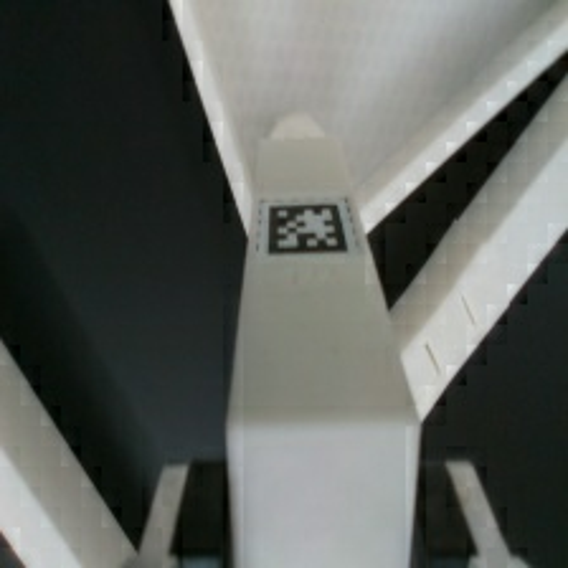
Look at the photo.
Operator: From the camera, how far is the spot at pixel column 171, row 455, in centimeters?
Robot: 22.5 centimeters
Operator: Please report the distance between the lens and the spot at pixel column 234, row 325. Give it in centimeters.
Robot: 21.4 centimeters
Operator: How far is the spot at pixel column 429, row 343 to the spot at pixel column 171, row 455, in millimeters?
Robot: 142 millimeters
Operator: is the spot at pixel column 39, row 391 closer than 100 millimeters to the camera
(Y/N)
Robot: N
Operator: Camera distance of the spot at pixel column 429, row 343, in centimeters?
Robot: 18.7 centimeters
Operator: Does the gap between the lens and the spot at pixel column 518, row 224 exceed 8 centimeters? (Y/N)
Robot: Y
